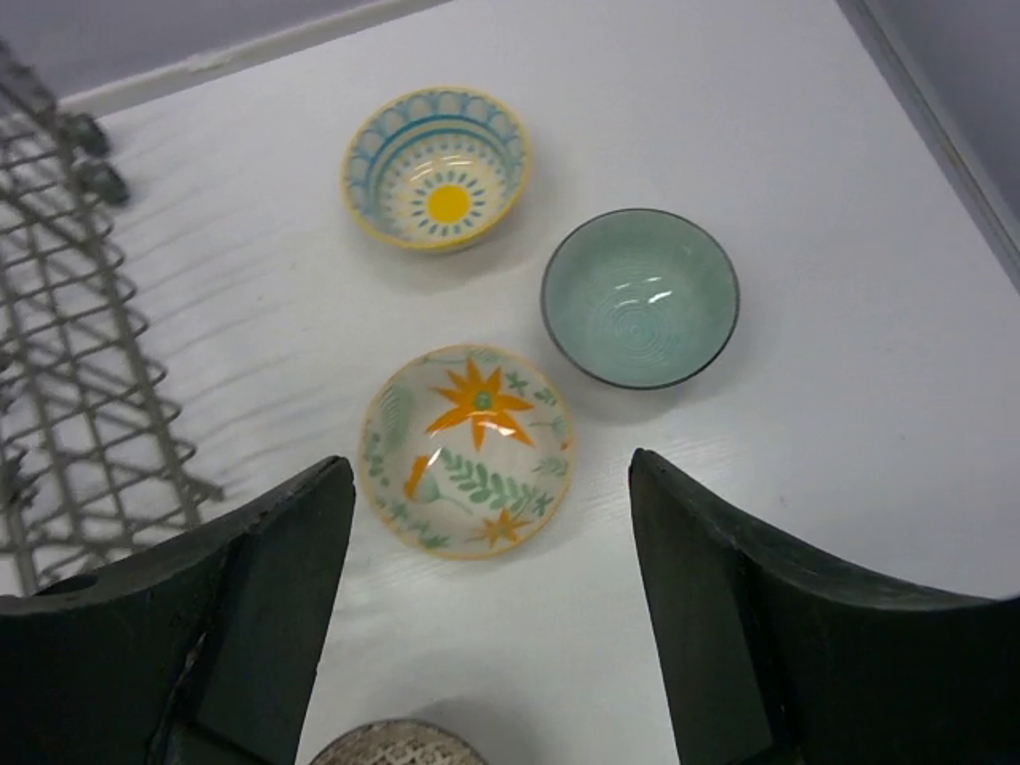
Query: What's the grasp width for the teal bowl near x=639, y=286? Tell me briefly.
Result: 11.2 cm, roughly.
Query: Work out how far the teal bowl near x=639, y=286 is from the orange flower near x=480, y=402. Tell me briefly.
Result: Estimated: 12.3 cm.
Query: camera to the orange flower near x=480, y=402 distance pls
Tell me briefly.
Result: 39.5 cm.
